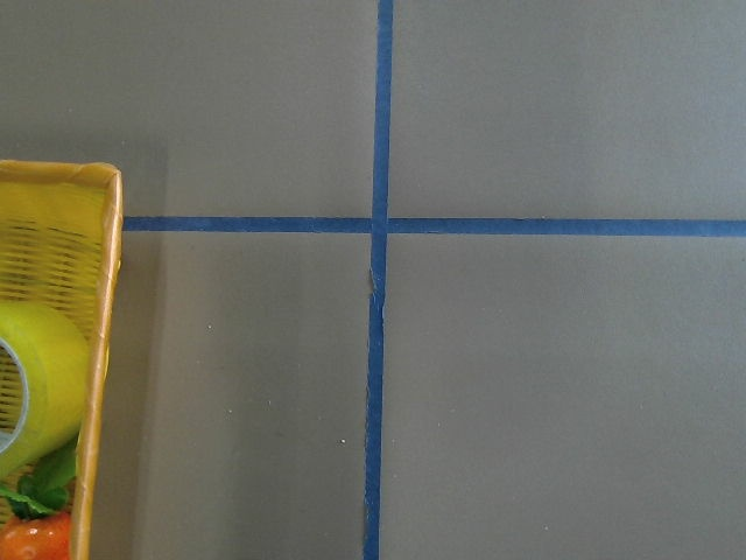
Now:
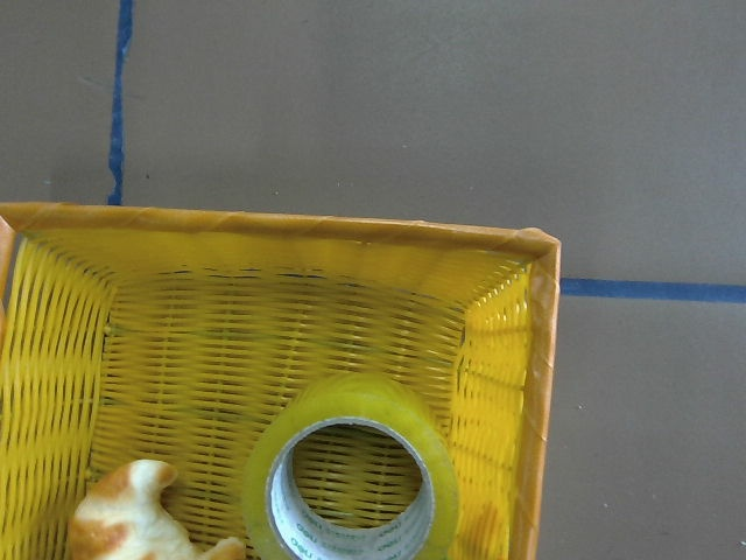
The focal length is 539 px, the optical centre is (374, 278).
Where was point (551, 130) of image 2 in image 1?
[189, 91]
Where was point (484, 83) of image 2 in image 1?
[135, 54]
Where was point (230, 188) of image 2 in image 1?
out of view
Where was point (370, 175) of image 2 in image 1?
[44, 136]
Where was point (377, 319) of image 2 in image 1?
[40, 256]
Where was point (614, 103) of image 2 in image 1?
[240, 66]
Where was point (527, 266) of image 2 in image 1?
[102, 196]
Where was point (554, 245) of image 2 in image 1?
[112, 176]
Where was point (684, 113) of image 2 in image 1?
[296, 73]
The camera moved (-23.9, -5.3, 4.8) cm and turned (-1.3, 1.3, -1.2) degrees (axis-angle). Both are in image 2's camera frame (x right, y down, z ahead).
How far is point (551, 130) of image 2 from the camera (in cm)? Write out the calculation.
Same point in image 1: (189, 91)
Lens distortion: small
With the camera's turn undone = (189, 91) rotated by (1.3, -1.3, 1.2) degrees = (178, 72)
Parallax in x = 178 − 551 = -373 px
Pixels from centre = 178 − 374 = -196 px
Depth = (focal length × move right − pixels from centre × move ahead) ÷ parallax = (539 × (-23.9) − (-196) × 4.8) ÷ (-373) = (-12882.1 − (-940.8)) ÷ (-373) = -11941.3 ÷ (-373) = 32.0 cm
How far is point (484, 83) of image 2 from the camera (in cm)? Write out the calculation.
Same point in image 1: (135, 54)
Lens distortion: small
With the camera's turn undone = (135, 54) rotated by (1.3, -1.3, 1.2) degrees = (123, 32)
Parallax in x = 123 − 484 = -361 px
Pixels from centre = 123 − 374 = -251 px
Depth = (focal length × move right − pixels from centre × move ahead) ÷ parallax = (539 × (-23.9) − (-251) × 4.8) ÷ (-361) = (-12882.1 − (-1204.8)) ÷ (-361) = -11677.3 ÷ (-361) = 32.3 cm
